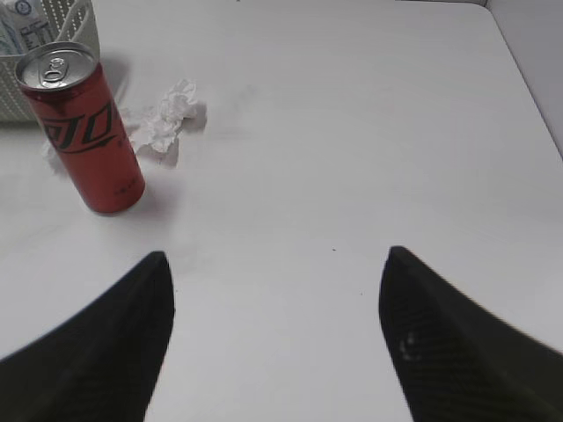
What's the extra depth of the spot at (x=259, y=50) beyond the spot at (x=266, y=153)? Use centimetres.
11.2 cm.

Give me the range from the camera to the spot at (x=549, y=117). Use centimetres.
47.4 cm.

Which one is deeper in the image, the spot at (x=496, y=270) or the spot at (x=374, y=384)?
The spot at (x=496, y=270).

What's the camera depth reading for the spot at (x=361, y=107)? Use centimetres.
48.6 cm.

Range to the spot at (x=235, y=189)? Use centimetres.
41.0 cm.

